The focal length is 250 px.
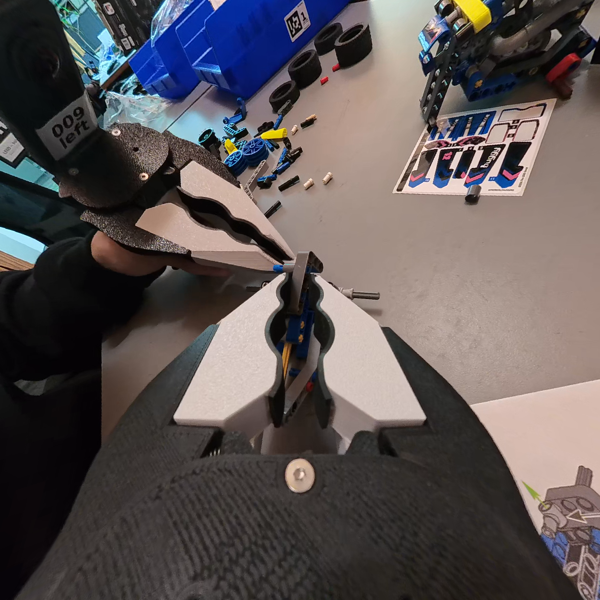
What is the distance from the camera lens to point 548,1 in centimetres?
15.0

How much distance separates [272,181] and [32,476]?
32.5cm

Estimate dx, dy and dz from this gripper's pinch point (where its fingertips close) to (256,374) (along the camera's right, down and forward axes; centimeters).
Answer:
(-1.3, 3.7, -7.8)

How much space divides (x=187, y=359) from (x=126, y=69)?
2951 millimetres

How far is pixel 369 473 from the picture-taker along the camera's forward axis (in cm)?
5.0

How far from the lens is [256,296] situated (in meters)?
0.111

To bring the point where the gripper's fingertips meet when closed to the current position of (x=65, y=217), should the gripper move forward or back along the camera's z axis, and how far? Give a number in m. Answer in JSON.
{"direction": "forward", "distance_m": 0.828}

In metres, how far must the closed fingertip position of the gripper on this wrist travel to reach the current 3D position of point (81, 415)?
0.248

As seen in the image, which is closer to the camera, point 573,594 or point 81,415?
point 573,594

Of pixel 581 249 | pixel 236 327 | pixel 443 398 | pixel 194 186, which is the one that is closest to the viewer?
pixel 443 398

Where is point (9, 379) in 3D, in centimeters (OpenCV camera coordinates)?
(-29.2, 8.0, 25.3)

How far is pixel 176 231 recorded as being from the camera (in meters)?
0.163

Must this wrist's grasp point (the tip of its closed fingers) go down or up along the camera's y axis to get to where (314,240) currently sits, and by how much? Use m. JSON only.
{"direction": "up", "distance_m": 0.036}

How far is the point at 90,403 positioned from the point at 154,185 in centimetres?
21.9

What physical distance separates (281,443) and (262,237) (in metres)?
0.130

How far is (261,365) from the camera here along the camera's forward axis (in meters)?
0.078

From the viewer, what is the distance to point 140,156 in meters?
0.171

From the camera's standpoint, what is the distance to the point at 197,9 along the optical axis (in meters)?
0.467

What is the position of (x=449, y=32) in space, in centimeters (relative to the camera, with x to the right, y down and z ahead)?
(9.6, -17.2, 16.2)

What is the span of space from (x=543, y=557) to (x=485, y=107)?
26.2 cm

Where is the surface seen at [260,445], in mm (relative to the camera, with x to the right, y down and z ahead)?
(-24, 89, 153)

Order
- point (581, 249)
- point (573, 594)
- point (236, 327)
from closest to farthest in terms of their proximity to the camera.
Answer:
1. point (573, 594)
2. point (236, 327)
3. point (581, 249)

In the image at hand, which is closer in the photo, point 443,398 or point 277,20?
point 443,398

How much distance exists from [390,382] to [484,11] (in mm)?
216

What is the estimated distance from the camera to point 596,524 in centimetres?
8.7

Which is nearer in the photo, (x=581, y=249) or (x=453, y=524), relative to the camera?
(x=453, y=524)

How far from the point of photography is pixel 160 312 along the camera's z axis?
0.267 m
